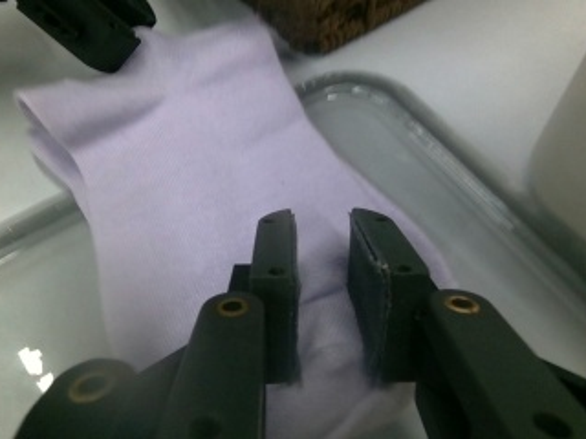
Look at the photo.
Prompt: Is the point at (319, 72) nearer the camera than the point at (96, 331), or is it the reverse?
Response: the point at (96, 331)

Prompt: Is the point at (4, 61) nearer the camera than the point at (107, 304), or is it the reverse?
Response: the point at (107, 304)

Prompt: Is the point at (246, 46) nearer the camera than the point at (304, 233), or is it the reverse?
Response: the point at (304, 233)

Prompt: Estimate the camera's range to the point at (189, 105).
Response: 14.0 cm

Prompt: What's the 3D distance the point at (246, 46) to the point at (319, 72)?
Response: 3.5 cm

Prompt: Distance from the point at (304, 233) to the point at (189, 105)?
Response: 6.9 cm

